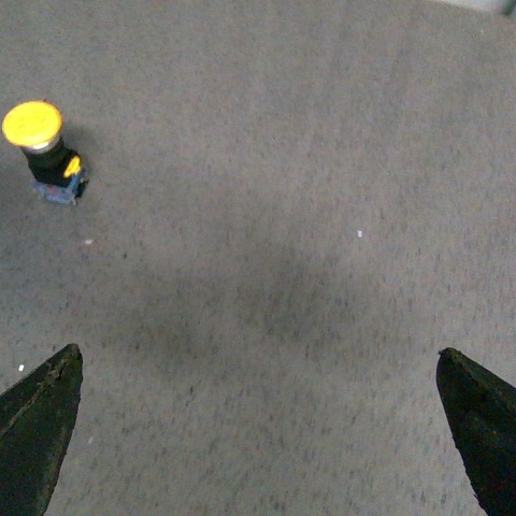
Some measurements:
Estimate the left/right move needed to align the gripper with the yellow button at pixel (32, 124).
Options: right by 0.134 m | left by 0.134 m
left by 0.134 m
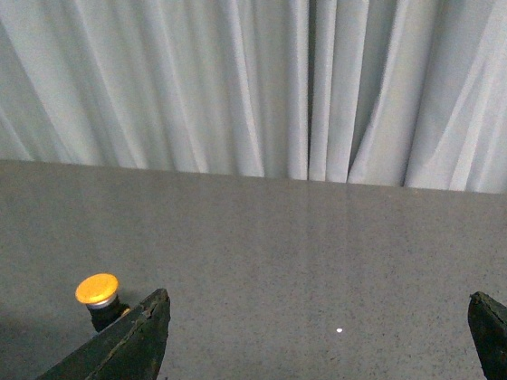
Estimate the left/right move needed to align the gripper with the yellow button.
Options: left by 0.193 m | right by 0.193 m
left by 0.193 m
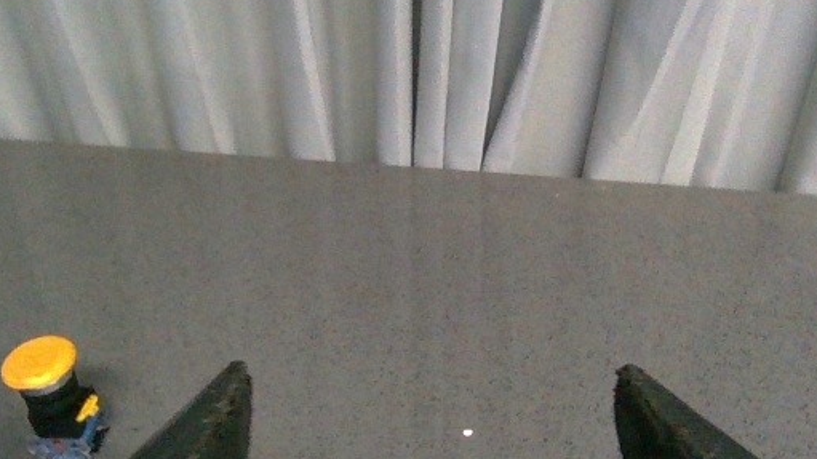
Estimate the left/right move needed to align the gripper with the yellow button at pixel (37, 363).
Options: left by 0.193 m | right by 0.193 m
left by 0.193 m
